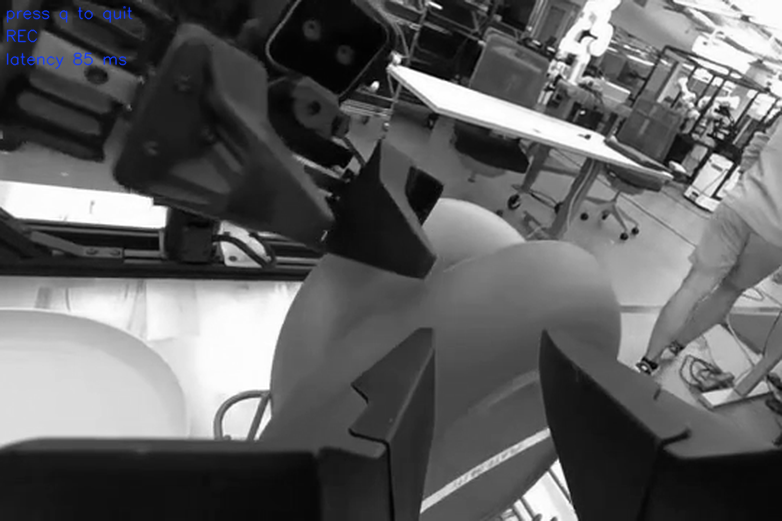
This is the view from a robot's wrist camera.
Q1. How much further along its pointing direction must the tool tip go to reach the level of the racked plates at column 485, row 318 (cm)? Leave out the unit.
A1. 6.0

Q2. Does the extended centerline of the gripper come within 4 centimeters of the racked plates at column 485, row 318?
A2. yes

